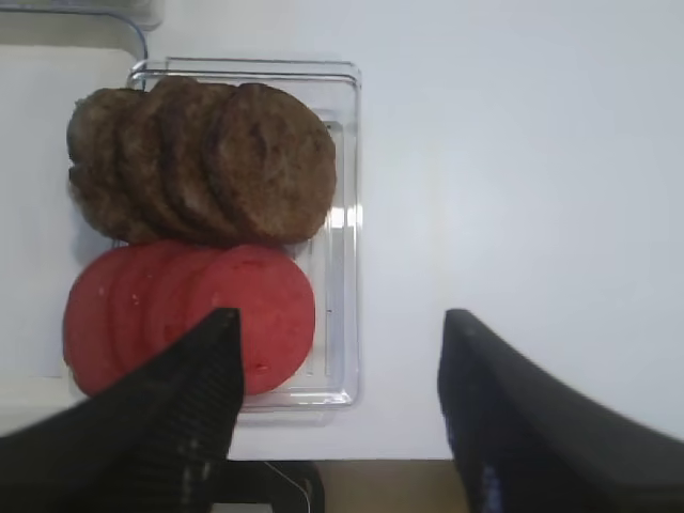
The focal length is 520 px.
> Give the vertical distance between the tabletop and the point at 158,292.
It's 0.054 m up.
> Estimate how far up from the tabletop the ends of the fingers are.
I'd estimate 0.205 m.
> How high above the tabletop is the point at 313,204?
It's 0.023 m up.
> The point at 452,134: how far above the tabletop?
It's 0.000 m up.
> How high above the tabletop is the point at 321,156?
It's 0.020 m up.
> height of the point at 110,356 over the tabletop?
It's 0.060 m up.
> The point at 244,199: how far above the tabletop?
Its height is 0.057 m.
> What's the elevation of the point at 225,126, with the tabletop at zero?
It's 0.065 m up.
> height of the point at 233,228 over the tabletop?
Its height is 0.044 m.
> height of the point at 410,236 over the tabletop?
It's 0.000 m up.
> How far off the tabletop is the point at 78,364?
Its height is 0.067 m.
